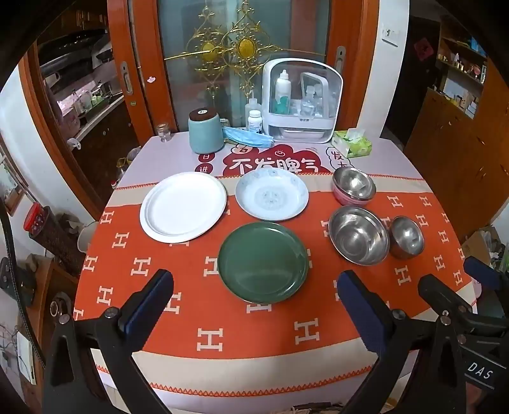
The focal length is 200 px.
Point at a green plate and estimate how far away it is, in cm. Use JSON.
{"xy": [262, 260], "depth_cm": 38.5}
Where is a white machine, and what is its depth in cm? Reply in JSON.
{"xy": [287, 124], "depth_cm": 58.7}
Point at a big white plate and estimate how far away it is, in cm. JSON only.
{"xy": [186, 203], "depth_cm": 48.3}
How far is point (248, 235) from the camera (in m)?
0.414
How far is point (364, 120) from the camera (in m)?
0.698
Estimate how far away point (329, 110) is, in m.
0.558
